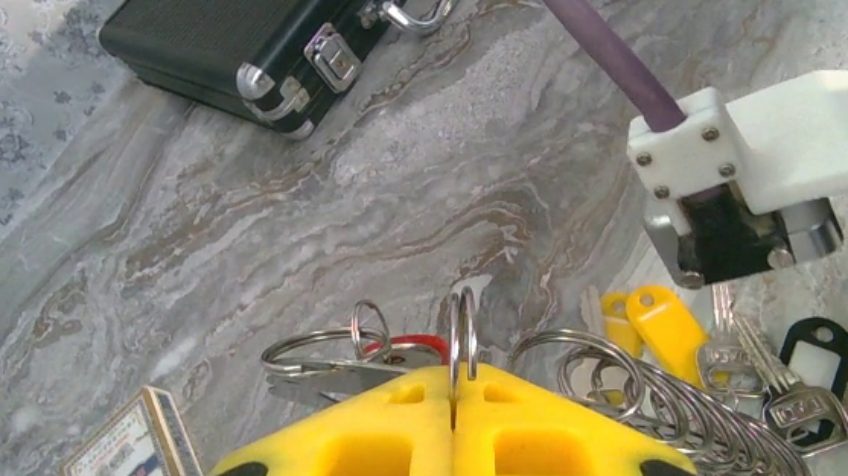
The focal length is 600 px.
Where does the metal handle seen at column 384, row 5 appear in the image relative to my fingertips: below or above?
Above.
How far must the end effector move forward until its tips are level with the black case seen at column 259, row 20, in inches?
12 inches.
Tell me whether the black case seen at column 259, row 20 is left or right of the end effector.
Left.
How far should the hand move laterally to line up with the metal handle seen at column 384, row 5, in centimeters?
Left 4 centimeters.
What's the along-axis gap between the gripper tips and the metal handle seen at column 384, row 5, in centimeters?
32 centimeters.
